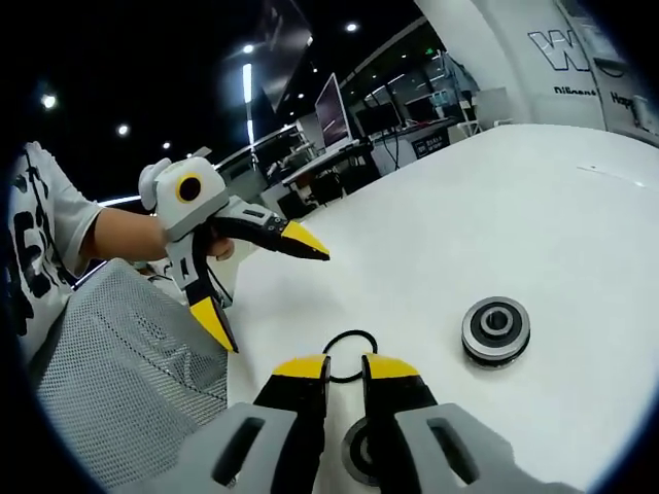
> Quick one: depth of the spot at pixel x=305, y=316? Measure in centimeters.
20.6 cm
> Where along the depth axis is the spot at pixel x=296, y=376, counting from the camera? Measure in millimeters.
80 mm
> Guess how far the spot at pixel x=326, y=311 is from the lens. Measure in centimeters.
19.9 cm
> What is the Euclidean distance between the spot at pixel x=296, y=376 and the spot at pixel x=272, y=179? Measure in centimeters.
382.6 cm
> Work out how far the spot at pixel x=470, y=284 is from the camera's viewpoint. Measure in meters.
0.145 m
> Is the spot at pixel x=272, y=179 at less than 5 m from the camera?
Yes
